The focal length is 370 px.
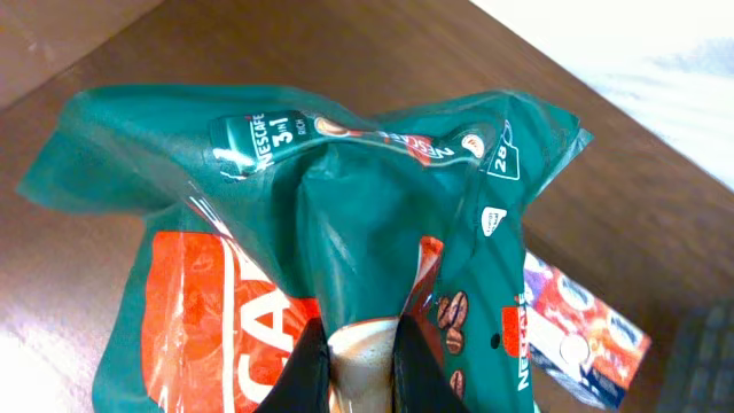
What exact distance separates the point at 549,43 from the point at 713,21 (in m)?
0.159

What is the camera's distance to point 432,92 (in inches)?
17.74

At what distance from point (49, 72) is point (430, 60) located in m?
0.430

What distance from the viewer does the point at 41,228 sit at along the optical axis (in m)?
0.354

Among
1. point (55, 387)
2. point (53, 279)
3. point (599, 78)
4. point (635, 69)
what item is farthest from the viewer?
point (599, 78)

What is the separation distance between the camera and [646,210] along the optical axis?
433 millimetres

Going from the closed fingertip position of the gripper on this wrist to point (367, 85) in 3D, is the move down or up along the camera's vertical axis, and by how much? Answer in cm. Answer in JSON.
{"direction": "up", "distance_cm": 17.9}

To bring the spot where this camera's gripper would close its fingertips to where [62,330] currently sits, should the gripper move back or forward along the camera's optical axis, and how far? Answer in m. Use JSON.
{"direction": "forward", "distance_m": 0.234}

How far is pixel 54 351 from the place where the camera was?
32.4 centimetres

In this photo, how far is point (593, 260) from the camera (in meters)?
0.406

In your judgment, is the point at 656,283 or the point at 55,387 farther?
the point at 656,283

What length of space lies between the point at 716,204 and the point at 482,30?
35.9cm

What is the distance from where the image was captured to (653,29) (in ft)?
1.271

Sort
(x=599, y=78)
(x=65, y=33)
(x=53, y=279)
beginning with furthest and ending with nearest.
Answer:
1. (x=599, y=78)
2. (x=65, y=33)
3. (x=53, y=279)

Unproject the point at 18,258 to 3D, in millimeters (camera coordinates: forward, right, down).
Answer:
(344, -325, 48)

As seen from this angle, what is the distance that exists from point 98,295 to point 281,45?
0.331 meters

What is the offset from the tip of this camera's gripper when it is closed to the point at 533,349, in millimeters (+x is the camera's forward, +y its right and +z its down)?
(231, 148, 91)

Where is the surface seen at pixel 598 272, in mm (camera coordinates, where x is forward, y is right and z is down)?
(402, 251, 71)

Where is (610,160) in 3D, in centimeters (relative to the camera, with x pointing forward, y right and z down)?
(44.9, 29.6, -5.8)

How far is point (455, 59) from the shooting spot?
0.471 m

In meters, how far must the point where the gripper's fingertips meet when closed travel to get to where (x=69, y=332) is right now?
0.363

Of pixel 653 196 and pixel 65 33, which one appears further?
pixel 653 196

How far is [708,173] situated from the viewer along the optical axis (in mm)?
458

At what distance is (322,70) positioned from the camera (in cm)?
44.4

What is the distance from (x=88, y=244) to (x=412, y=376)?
1.315 ft

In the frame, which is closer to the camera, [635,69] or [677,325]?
[677,325]

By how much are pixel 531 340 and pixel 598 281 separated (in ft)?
0.450
